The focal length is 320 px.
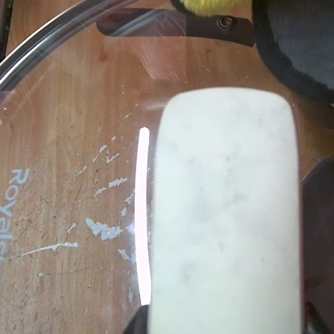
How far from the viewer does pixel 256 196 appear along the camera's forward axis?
81 millimetres

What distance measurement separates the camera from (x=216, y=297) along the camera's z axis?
7.6 centimetres

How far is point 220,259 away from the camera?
0.256 feet

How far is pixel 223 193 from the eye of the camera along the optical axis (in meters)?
0.082

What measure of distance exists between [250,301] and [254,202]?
0.022 meters

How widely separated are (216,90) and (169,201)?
0.033m

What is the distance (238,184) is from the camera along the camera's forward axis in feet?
0.270

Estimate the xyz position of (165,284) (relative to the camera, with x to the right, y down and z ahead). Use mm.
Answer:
(0, 25, 77)

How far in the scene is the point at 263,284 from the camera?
0.248ft

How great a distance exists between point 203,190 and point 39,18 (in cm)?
45.7

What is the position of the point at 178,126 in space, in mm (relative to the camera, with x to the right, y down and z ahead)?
(4, -11, 87)

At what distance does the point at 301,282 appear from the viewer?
0.075m

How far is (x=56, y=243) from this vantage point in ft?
1.123

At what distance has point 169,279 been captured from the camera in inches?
3.02

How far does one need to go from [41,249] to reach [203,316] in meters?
0.296

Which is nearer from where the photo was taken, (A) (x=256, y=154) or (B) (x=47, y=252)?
(A) (x=256, y=154)

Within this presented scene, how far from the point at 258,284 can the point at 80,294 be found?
0.281 m

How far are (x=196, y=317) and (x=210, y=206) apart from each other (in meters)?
0.024

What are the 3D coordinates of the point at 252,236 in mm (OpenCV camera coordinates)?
(22, 16, 79)

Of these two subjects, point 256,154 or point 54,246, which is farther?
point 54,246
